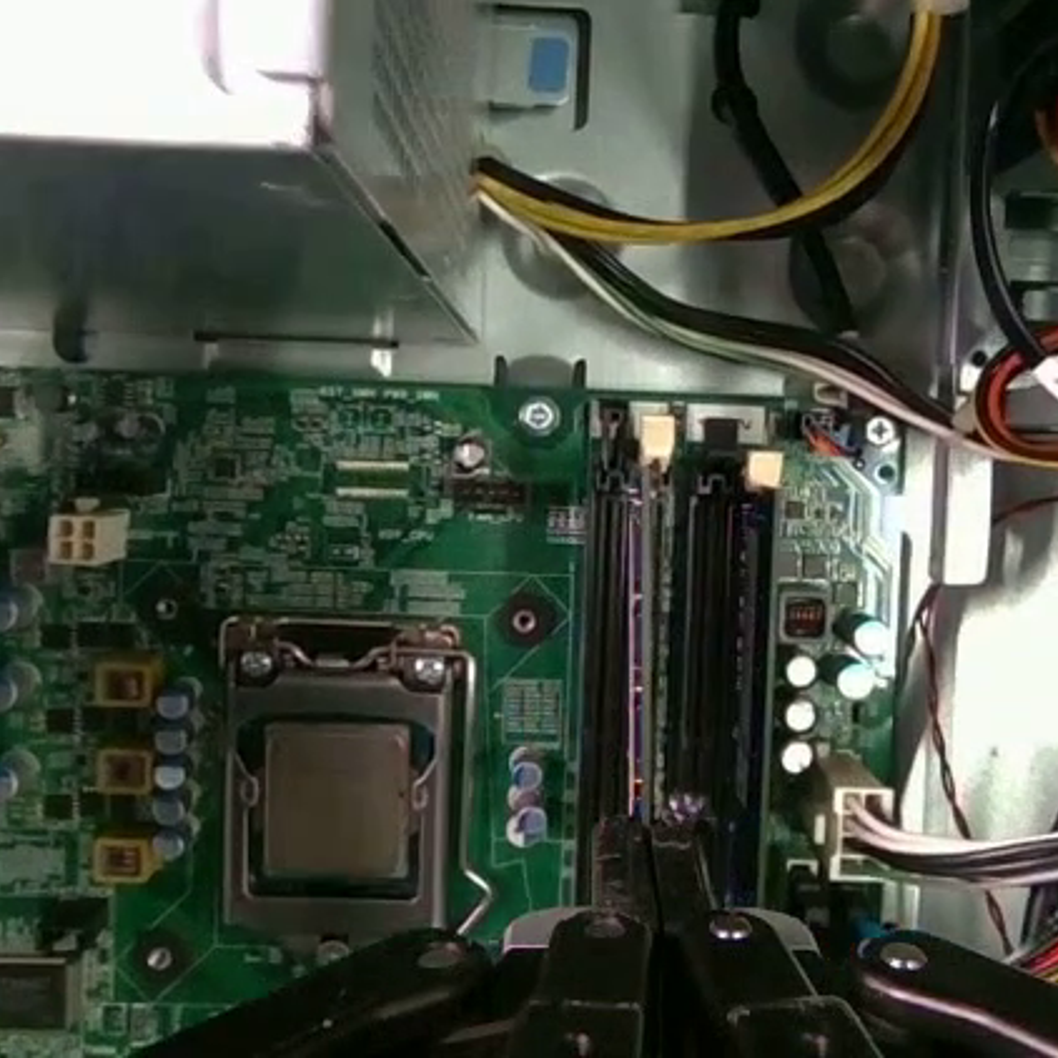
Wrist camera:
Left or right: which direction should I push the CPU socket to widen its gap from the photo's centre line?

left

Suppose the image is cut in two down the middle and only the left piece is saved. Is the CPU socket in the saved piece?

yes

